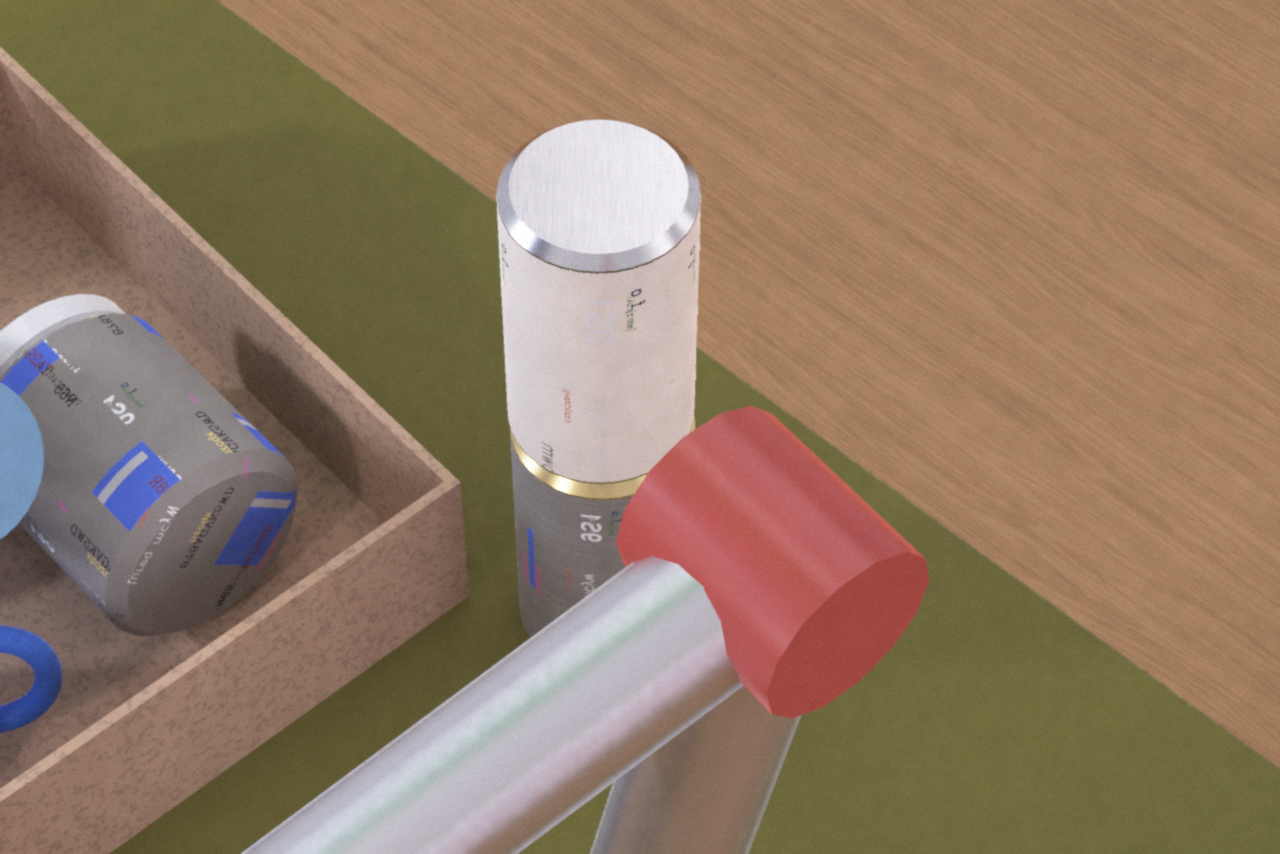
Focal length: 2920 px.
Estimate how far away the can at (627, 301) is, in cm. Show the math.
Real span ≈ 6.4 cm
Opposite edges: (502, 301), (697, 301)
Span in pixels = 697 - 502 = 195 px
Distance = focal length · real span / span in pixels = 2920 · 6.4 / 195 = 95.8 cm
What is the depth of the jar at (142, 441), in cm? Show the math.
Real span ≈ 8.7 cm
Opposite edges: (40, 544), (205, 379)
Span in pixels = √((205 - 40)² + (544 - 379)²) = 233 px
Distance = focal length · real span / span in pixels = 2920 · 8.7 / 233 = 109.0 cm
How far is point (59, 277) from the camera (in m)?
1.23
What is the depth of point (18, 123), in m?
1.24
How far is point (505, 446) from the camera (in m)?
1.18
